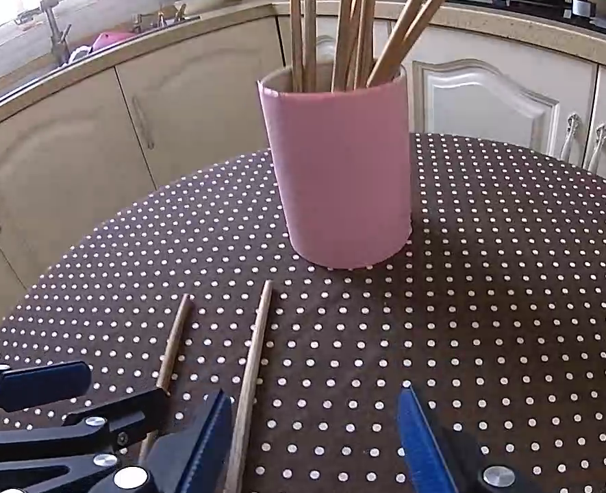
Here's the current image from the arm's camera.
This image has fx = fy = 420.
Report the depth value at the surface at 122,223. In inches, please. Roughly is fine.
About 14 in

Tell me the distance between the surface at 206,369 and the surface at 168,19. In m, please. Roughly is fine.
About 1.41 m

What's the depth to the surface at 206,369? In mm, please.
About 222 mm

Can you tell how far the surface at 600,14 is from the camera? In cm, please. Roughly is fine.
About 54 cm

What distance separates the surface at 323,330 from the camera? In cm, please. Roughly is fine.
About 23 cm

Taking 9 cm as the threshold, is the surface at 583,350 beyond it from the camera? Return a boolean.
True

